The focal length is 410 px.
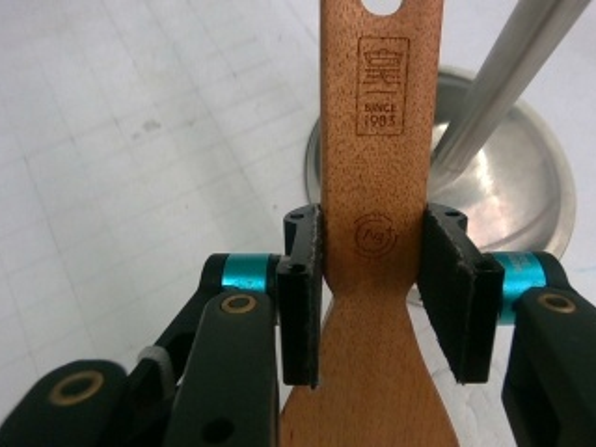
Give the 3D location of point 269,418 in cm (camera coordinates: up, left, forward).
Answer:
(-2.2, 0.3, 4.6)

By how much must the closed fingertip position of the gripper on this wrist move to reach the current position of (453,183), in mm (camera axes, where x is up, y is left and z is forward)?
(27, -64, 96)

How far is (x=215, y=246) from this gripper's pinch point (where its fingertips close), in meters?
0.106

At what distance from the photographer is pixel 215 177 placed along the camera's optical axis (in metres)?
0.215

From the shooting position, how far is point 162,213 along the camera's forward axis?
0.207 m

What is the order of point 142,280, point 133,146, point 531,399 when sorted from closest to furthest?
1. point 531,399
2. point 142,280
3. point 133,146

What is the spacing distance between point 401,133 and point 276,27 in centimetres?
20.6

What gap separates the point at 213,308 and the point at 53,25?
0.266 metres

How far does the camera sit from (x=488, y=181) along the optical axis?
0.209 meters

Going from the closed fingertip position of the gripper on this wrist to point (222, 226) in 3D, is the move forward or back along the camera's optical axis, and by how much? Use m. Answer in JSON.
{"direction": "forward", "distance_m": 0.093}

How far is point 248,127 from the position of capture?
22.7cm

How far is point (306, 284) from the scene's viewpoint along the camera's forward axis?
0.225 ft

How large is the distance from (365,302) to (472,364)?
0.088 ft

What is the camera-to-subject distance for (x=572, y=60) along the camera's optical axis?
0.817 feet

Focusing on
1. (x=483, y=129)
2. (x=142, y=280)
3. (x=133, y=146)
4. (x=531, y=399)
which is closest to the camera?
(x=531, y=399)

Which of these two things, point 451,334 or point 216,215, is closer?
point 451,334

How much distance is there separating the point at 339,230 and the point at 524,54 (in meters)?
0.093

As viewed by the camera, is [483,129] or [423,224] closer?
[423,224]

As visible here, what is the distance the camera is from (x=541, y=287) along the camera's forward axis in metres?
0.066

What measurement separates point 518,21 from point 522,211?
0.110 m

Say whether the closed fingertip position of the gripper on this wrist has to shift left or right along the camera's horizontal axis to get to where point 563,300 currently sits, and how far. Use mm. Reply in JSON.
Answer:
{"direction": "right", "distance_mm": 26}

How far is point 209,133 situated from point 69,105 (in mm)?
79

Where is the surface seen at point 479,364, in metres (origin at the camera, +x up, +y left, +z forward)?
(-0.026, -0.033, 0.072)

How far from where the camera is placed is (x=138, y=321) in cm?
18.8

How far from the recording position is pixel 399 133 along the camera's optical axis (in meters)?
0.082

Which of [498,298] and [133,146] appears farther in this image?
[133,146]

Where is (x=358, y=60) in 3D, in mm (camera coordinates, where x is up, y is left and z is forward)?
(33, -12, 80)
